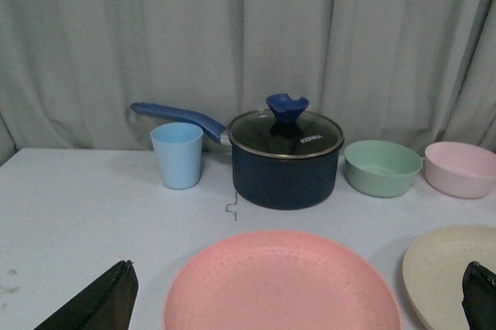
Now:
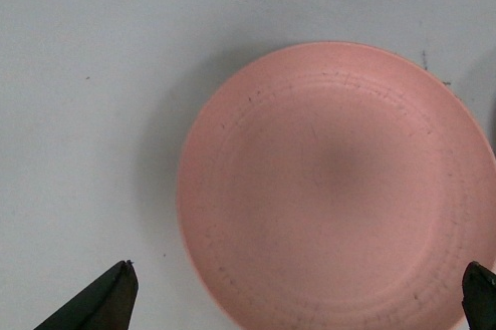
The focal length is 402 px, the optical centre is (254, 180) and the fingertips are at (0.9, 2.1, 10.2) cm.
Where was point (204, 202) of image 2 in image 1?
[182, 320]
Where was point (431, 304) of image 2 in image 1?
out of view
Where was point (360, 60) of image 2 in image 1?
[297, 242]
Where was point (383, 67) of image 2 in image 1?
[312, 246]
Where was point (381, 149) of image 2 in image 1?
[314, 293]
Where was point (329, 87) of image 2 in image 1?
[277, 259]
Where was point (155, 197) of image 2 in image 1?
[147, 323]
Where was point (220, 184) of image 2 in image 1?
[196, 310]
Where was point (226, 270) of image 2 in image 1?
out of view
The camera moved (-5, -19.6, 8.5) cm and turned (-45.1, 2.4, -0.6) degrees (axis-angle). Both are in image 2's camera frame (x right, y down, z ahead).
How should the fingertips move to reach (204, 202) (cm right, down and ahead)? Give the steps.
Same point in image 1: (182, 320)
Lens distortion: small
With the camera's turn undone = (182, 320) rotated by (45.1, -2.4, 0.6) degrees = (160, -16)
Parallax in y = -16 - 202 = -218 px
Pixels from centre = -16 - 180 = -196 px
Depth = (focal length * move down - pixels from centre * move ahead) / parallax = (402 * (-19.6) - (-196) * 8.5) / (-218) = (-7879.2 - (-1666)) / (-218) = -6213.2 / (-218) = 28.5 cm
Right of the camera = (x - centre x) * depth / focal length = (204 - 254) * 28.5 / 402 = -3.5 cm
Down from the camera = (y - centre y) * depth / focal length = (202 - 180) * 28.5 / 402 = 1.6 cm
Offset = (right, down, depth) - fingertips = (-3.5, 1.6, 28.5) - (0.9, 2.1, 10.2) = (-4.4, -0.5, 18.3) cm
Between the fingers? no
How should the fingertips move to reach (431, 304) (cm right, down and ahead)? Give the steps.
Same point in image 1: out of view, so can't triangulate
Estimated depth ≈ 27.4 cm
Right of the camera = (x - centre x) * depth / focal length = (431 - 254) * 27.4 / 402 = 12.1 cm
Down from the camera = (y - centre y) * depth / focal length = (304 - 180) * 27.4 / 402 = 8.5 cm
Offset = (right, down, depth) - fingertips = (12.1, 8.5, 27.4) - (0.9, 2.1, 10.2) = (11.2, 6.4, 17.2) cm
Between the fingers? no
